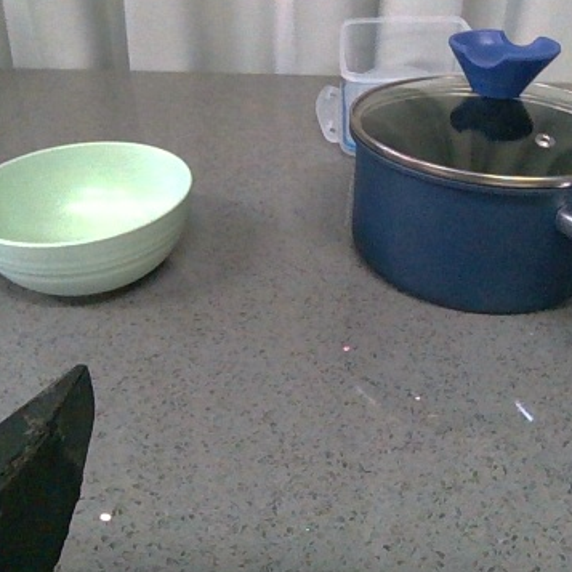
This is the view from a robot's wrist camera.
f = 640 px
Prompt: From the tips of the fingers, how far is it to the green bowl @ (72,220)?
Response: It measures 37.9 centimetres.

